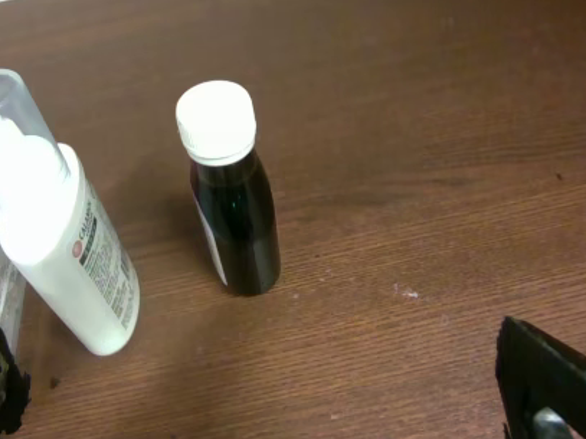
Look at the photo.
gripper axis vs the white cap at (215,112): inside 2 inches?
Yes.
gripper axis vs the white bottle at (58,236): inside 1 inch?
No.
how far is the glossy dark bottle at (231,186) away from the gripper tips
Round it.
4 inches.
Estimate how far from the lens the white cap at (215,112) is. Round it.
7 inches.
How far should the end effector advance along its axis to be level with the white bottle at (58,236)? Round it.
3 inches.
